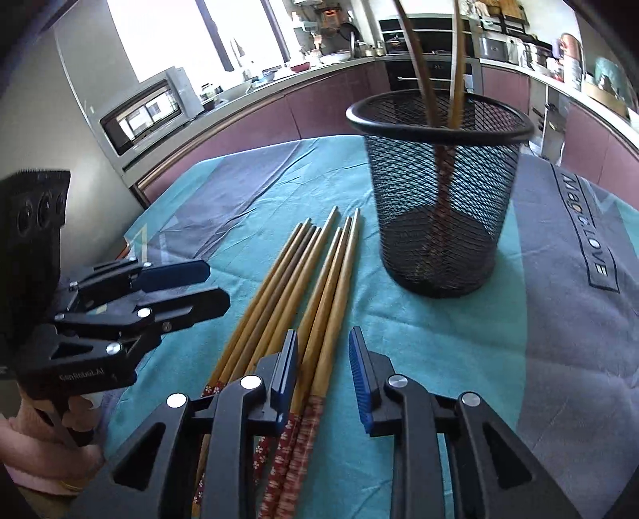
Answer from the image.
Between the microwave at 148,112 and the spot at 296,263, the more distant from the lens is the microwave at 148,112.
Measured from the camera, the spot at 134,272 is 13.7cm away.
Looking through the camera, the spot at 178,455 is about 4.5cm away.
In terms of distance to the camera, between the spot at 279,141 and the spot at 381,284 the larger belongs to the spot at 279,141.
